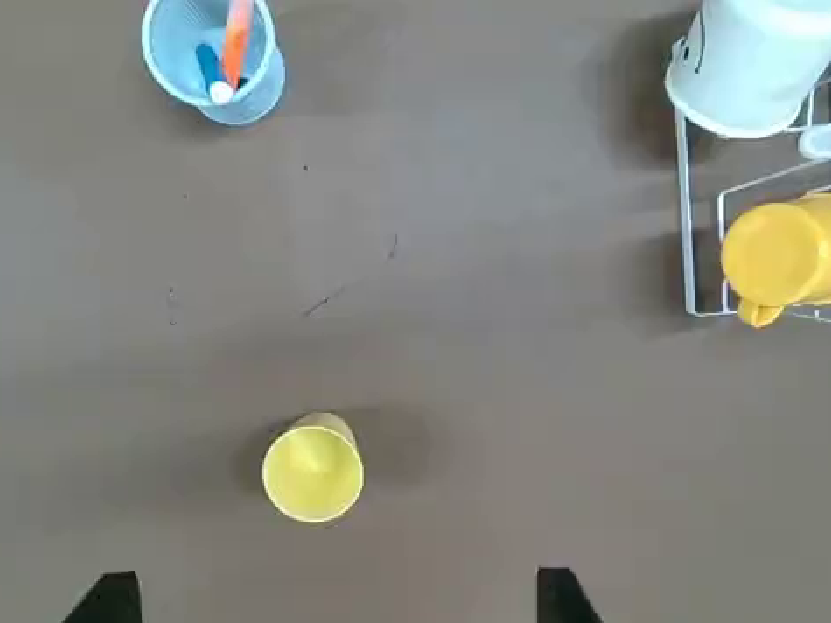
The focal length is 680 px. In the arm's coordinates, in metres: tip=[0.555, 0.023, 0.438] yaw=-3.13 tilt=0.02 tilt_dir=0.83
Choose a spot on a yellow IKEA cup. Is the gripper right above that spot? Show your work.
Yellow IKEA cup: pixel (809, 249)
Going straight down, the gripper lands at: (379, 335)
Gap right in the picture ~ 0.265 m
Gap up in the picture ~ 0.072 m
Picture right, in the arm's axes = (cos(yaw), sin(yaw)) = (cos(-3.13), sin(-3.13)) = (-1.000, -0.012)
Picture up, in the arm's axes = (-sin(yaw), cos(yaw)) = (0.012, -1.000)
Move = gap right * picture right + gap up * picture up = 0.265 * (-1.000, -0.012) + 0.072 * (0.012, -1.000) = (-0.264, -0.075) m
Target = tip + move = (0.555, 0.023) + (-0.264, -0.075) = (0.291, -0.052) m
Length of the move = sqrt((-0.264)**2 + (-0.075)**2) = 0.274 m
Lined up (within 0.02 m)? 0.274 >= 0.02, so no
